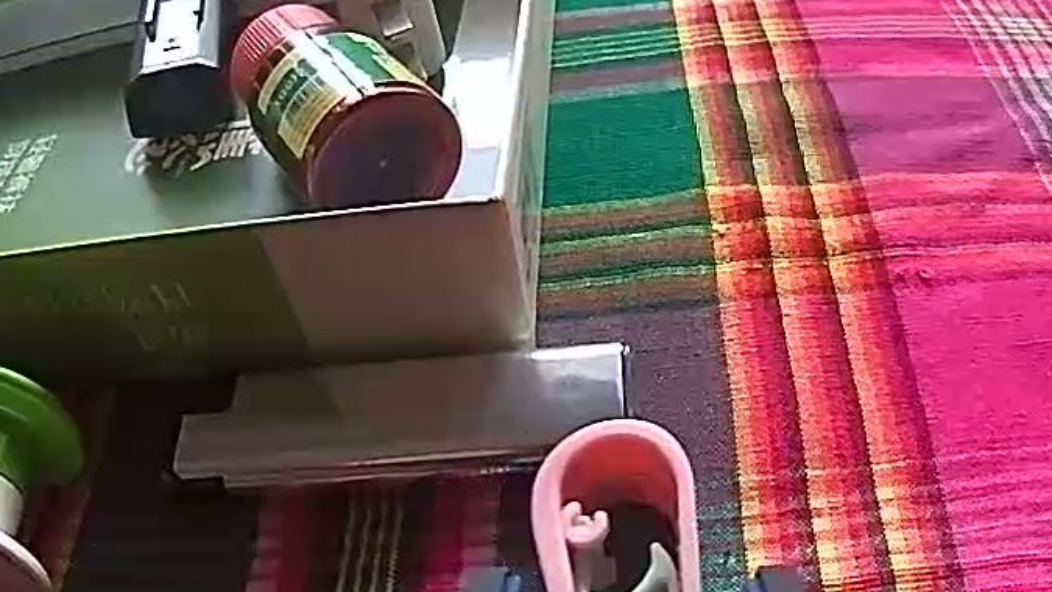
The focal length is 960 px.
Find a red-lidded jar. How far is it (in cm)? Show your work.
Location: (346, 116)
Endpoints: (283, 171), (395, 59)
Size in pixels = sqrt((395 - 283)^2 + (171 - 59)^2) = 158 px
Actual size: about 2.8 cm
Depth = focal length * actual size / size in pixels = 960 * 2.8 / 158 = 17.0 cm
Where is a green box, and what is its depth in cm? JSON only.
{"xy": [35, 264], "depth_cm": 13.9}
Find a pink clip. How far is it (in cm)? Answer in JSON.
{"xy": [607, 468], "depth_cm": 12.9}
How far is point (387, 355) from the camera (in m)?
0.158
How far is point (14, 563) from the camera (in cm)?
12.1
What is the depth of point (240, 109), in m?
0.216
